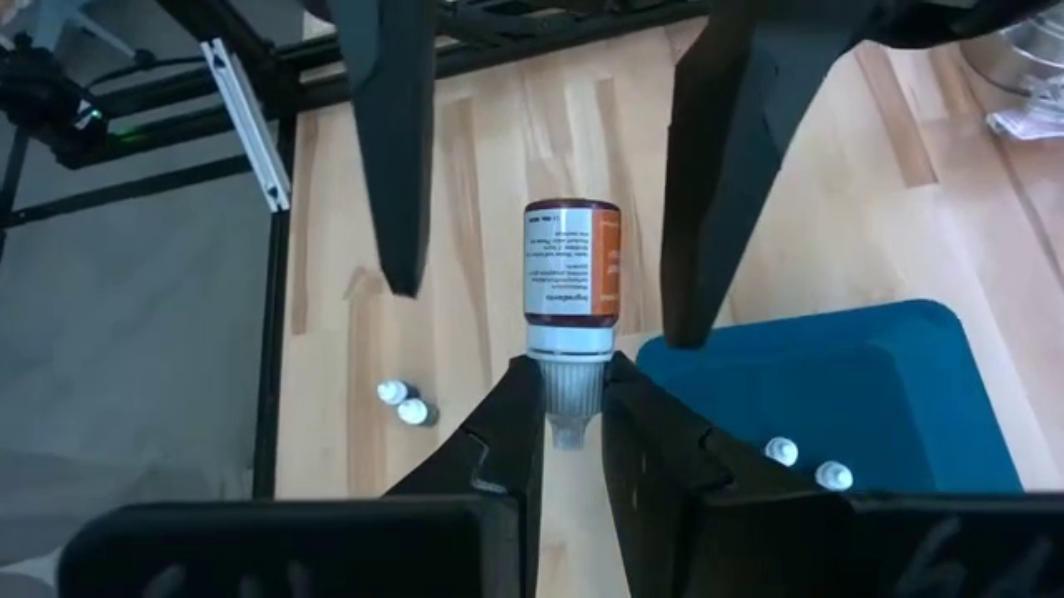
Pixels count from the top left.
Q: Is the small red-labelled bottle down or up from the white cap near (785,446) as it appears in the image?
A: Up
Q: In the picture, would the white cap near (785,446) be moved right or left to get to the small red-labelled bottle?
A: Left
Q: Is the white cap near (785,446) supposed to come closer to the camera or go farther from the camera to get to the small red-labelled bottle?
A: Closer
